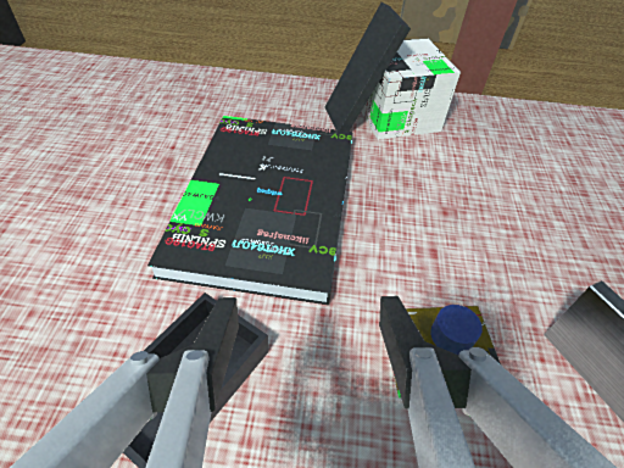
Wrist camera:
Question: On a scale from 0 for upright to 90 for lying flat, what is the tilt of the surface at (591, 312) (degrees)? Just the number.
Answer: 0

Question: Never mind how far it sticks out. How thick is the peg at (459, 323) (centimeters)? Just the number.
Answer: 2.9

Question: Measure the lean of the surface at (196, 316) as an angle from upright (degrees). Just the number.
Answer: 2

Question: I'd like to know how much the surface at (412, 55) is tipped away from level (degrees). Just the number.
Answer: 0

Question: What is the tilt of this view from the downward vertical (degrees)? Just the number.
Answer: 42

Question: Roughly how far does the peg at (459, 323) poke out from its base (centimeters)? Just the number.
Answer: 1.7

